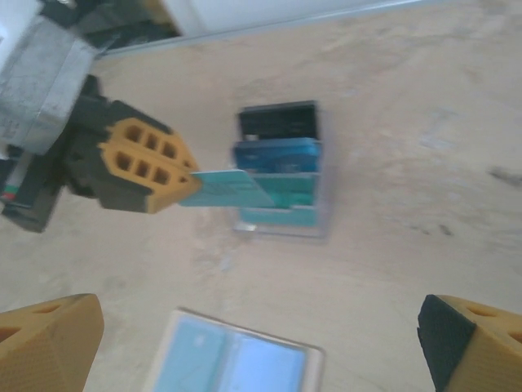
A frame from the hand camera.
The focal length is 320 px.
Please say distance from gripper finger tip until the teal card at pixel (227, 188).
Answer: 13.9cm from the fingertips.
